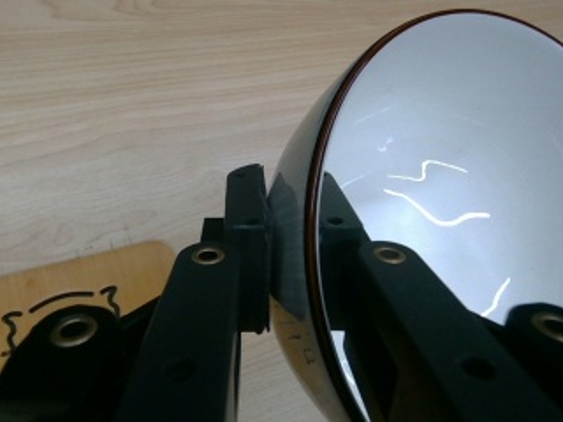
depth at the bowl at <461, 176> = 17.5cm
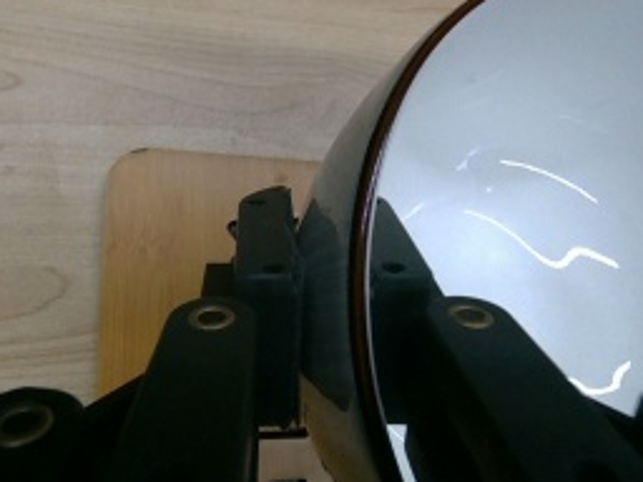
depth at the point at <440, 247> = 16.7cm
